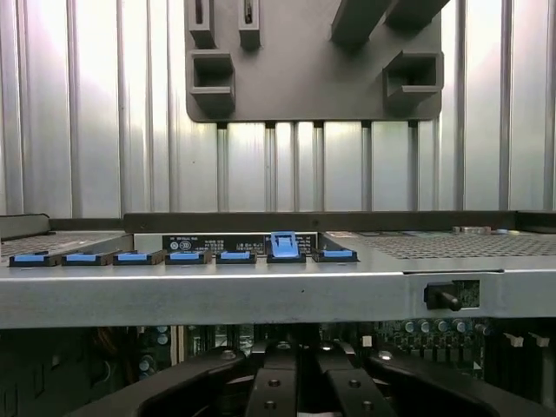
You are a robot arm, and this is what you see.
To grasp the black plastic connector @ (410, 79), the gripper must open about 5 cm.
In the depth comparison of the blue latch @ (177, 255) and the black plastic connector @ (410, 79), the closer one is the blue latch.
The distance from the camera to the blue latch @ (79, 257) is 13 cm.
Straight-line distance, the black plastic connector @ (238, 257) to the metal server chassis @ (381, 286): 5 cm.
